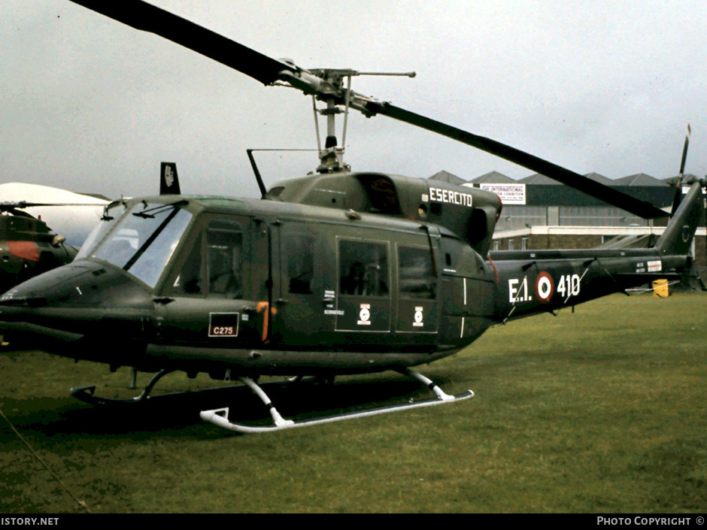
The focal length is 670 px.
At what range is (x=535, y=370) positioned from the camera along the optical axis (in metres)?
10.7

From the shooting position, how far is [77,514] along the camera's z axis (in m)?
4.30

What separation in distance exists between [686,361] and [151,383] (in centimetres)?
857

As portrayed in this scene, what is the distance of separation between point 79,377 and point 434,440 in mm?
6296

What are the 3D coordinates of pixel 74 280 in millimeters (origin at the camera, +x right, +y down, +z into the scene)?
(-2589, 139, 6202)

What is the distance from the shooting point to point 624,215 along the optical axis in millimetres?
72592

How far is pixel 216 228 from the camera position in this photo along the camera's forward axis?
6.72 metres

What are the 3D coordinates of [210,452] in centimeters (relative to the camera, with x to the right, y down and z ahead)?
(-127, 167, 597)

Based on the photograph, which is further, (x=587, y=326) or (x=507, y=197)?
(x=507, y=197)

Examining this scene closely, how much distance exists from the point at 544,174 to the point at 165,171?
16.2 ft

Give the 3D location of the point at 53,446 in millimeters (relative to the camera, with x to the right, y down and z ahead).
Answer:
(-2726, 1649, 6089)

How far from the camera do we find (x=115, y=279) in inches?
249

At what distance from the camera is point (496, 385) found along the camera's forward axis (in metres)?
9.40

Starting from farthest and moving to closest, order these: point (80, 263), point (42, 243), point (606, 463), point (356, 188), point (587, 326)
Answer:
point (587, 326), point (42, 243), point (356, 188), point (80, 263), point (606, 463)

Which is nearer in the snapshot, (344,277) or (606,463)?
(606,463)

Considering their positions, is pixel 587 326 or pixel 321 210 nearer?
pixel 321 210

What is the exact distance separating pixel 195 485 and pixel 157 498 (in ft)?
1.17

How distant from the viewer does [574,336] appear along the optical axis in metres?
15.7

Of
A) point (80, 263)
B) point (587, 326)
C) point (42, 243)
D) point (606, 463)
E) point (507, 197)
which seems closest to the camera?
point (606, 463)

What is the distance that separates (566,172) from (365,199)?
2722 millimetres

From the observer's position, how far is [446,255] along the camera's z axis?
8.81 m

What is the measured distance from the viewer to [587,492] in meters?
4.78

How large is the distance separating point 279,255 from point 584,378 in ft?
17.2
